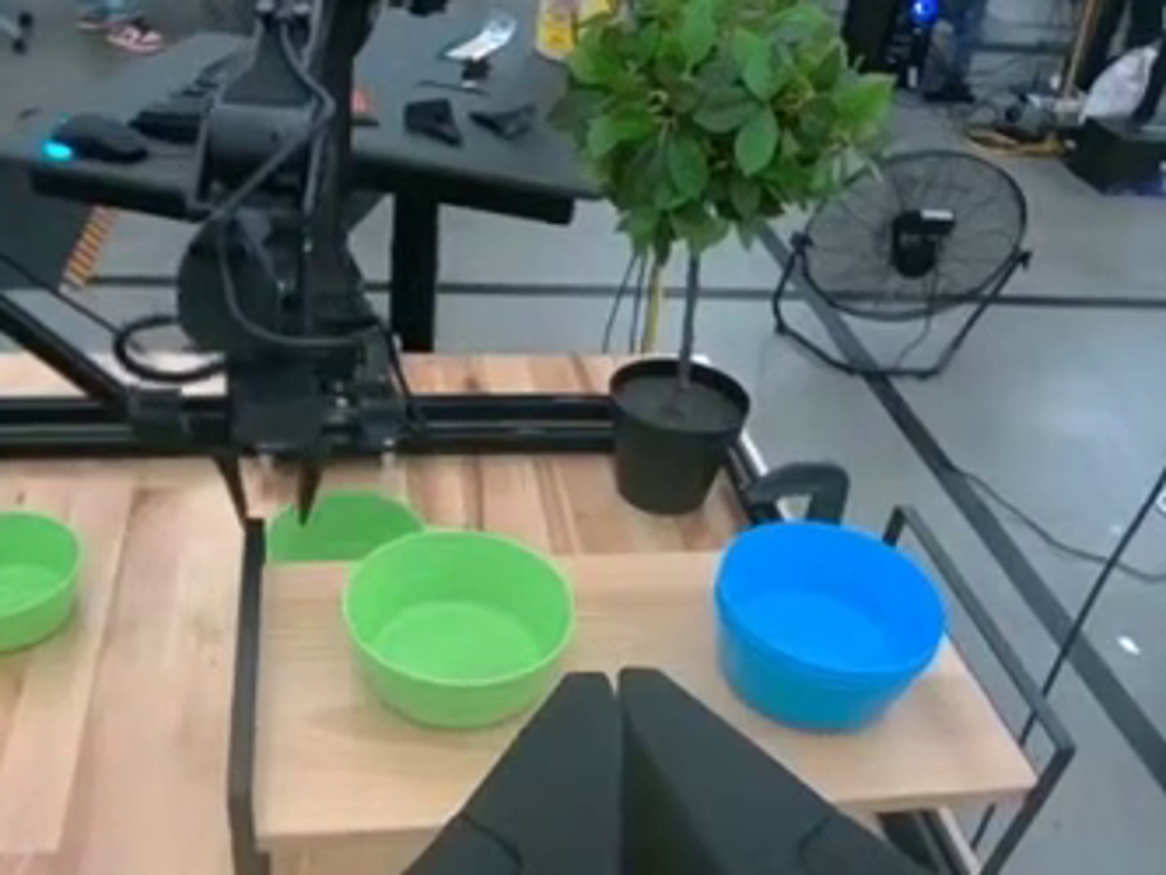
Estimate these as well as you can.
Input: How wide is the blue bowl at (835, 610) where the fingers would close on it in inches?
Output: That'd be about 4.5 in.
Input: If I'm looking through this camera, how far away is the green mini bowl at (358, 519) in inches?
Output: 34.9 in, roughly.
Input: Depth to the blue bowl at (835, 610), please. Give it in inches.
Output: It's 24.7 in away.
